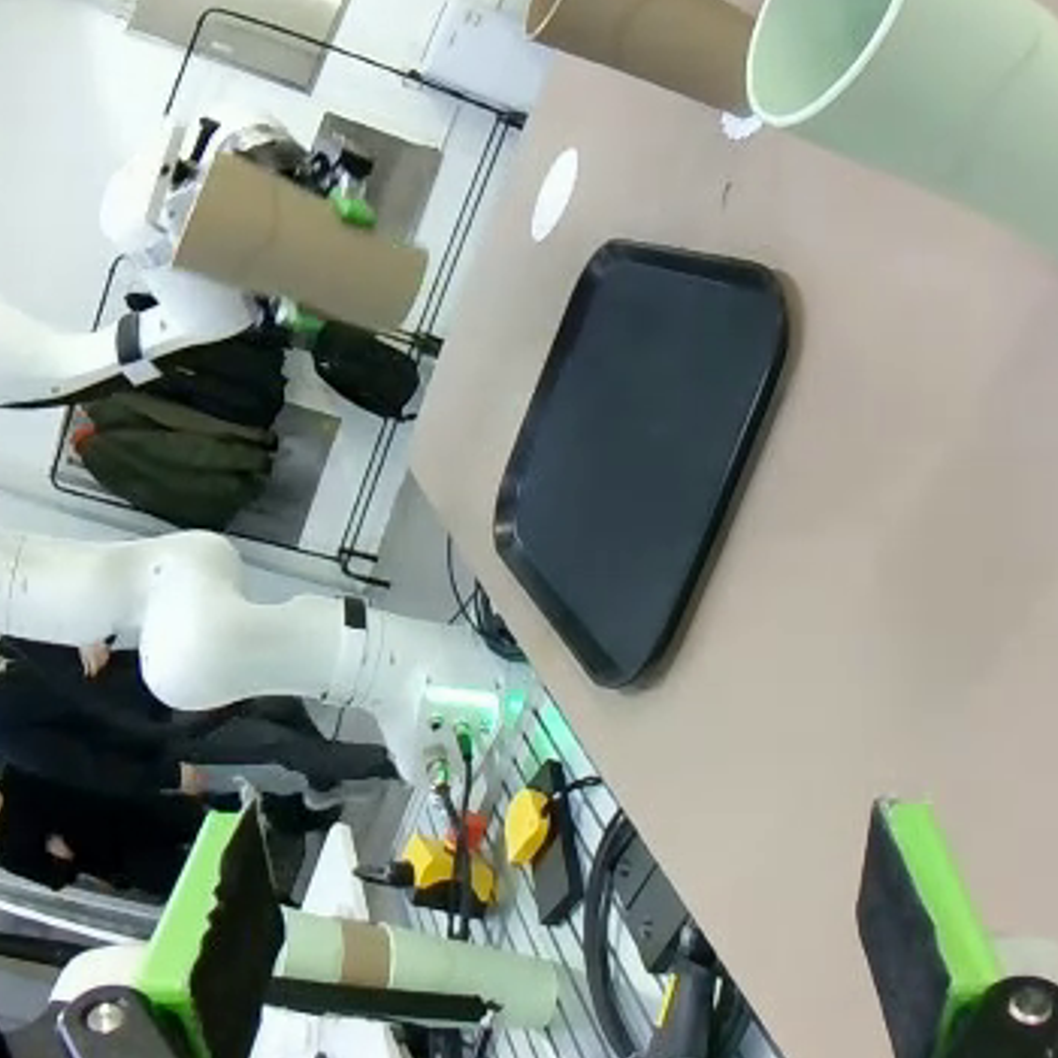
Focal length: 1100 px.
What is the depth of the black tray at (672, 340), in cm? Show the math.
Actual span ≈ 26.2 cm
Edges: (562, 633), (707, 258)
Span in the image = √((707 − 562)² + (633 − 258)²) = 402 px
Distance = focal length × actual span / span in the image = 1100 × 26.2 / 402 = 71.7 cm
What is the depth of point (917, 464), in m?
0.458
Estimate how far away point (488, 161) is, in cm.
431.5
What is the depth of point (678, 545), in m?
0.628
